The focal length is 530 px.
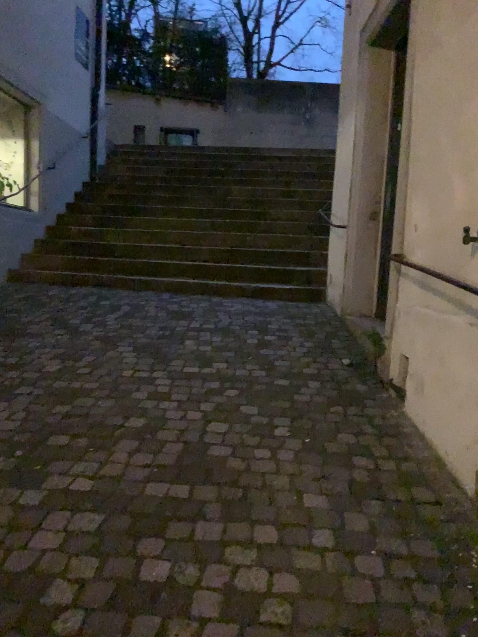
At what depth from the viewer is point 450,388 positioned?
7.17ft

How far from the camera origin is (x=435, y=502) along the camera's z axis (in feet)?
6.46

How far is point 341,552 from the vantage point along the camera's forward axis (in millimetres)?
1661

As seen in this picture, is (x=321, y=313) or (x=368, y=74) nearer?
(x=368, y=74)

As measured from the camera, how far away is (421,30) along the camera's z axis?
8.69 feet

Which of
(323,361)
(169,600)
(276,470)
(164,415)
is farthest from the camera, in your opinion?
(323,361)

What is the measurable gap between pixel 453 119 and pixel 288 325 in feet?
7.00

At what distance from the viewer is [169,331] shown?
3.94 meters

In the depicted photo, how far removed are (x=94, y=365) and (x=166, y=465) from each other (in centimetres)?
126

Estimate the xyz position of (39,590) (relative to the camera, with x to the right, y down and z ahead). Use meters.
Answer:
(-0.56, 0.78, 1.49)

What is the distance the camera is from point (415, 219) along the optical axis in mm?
2680

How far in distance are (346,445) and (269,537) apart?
0.76 m

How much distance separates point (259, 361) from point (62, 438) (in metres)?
1.42

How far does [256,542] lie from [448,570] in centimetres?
59

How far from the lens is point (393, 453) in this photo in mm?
2316

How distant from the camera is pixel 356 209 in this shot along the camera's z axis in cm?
415

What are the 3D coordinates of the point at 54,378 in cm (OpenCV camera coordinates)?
(-104, 38, 301)

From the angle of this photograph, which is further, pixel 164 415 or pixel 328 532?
pixel 164 415

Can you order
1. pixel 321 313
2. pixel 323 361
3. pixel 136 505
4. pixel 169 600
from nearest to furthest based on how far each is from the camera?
pixel 169 600
pixel 136 505
pixel 323 361
pixel 321 313

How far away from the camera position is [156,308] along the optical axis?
4566mm

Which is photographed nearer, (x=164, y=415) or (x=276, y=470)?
(x=276, y=470)

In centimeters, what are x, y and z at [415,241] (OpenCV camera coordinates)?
(90, -36, 268)

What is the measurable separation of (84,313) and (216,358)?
1474 mm
